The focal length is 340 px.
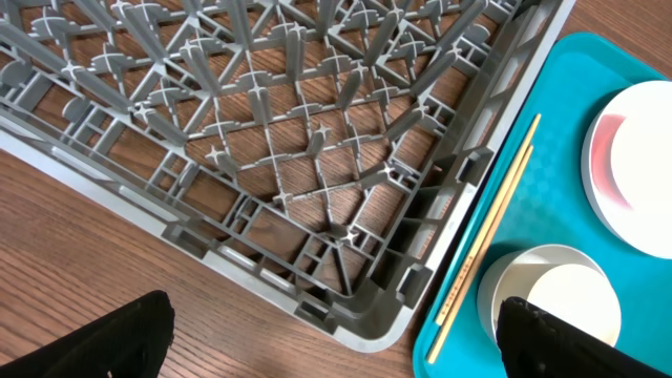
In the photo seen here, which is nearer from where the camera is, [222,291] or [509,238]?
[222,291]

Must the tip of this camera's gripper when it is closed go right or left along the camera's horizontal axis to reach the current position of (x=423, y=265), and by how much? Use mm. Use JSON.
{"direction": "right", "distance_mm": 59}

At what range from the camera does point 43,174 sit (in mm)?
292

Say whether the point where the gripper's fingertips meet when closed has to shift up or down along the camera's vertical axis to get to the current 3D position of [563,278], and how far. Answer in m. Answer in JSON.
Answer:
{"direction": "down", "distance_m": 0.033}

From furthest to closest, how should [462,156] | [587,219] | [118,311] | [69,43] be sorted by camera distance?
[587,219], [69,43], [462,156], [118,311]

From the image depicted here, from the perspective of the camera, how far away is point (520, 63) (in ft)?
0.890

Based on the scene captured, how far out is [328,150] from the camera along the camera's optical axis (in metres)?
0.326

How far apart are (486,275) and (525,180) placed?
10.8 cm

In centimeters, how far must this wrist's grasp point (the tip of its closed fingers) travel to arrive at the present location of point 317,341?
24.5

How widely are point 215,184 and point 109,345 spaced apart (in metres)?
0.249

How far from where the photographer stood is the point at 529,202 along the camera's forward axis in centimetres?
35.0

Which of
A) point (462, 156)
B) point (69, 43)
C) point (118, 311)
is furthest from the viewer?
point (69, 43)

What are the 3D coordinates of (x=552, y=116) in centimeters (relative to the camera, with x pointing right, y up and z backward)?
(23.0, 7.9, -36.1)

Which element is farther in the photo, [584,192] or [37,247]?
[584,192]

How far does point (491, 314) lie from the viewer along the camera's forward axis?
11.34 inches

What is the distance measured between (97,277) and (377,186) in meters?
0.262

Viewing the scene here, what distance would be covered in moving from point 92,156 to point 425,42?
32.0cm

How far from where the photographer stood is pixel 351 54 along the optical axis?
329mm

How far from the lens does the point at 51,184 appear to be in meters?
0.292

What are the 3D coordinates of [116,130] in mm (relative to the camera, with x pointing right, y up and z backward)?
(-190, 51, -291)

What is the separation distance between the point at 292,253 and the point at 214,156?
5.04 inches

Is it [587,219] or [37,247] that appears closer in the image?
[37,247]

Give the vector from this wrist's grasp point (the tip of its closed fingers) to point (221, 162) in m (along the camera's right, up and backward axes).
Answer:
(-0.079, 0.053, -0.141)

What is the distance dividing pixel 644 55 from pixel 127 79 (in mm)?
545

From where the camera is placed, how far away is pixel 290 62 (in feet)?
0.919

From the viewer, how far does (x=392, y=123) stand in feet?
0.987

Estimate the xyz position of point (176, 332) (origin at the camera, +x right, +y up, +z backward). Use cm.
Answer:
(-14.2, -12.6, -30.0)
